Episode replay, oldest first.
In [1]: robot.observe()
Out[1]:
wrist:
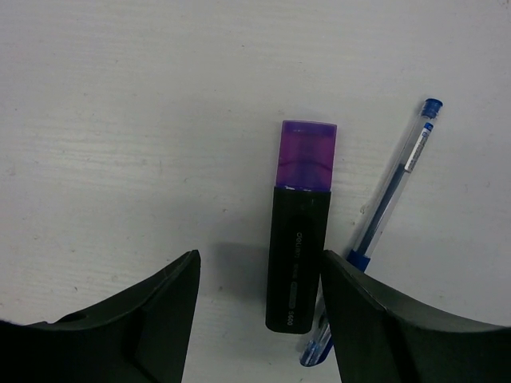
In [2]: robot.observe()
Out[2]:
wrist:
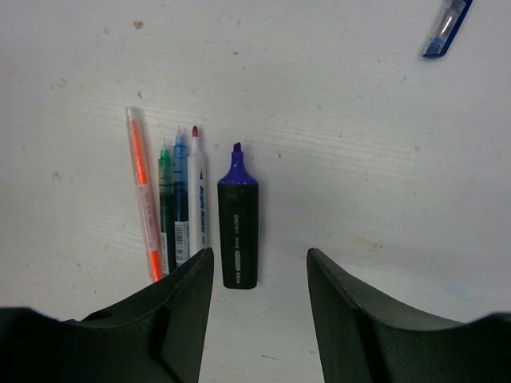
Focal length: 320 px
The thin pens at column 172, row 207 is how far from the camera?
~21.7 centimetres.
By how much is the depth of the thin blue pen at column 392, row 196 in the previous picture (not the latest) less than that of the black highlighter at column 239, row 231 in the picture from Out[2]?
4.4 centimetres.
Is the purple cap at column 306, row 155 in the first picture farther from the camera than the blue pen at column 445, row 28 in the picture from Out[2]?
Nope.
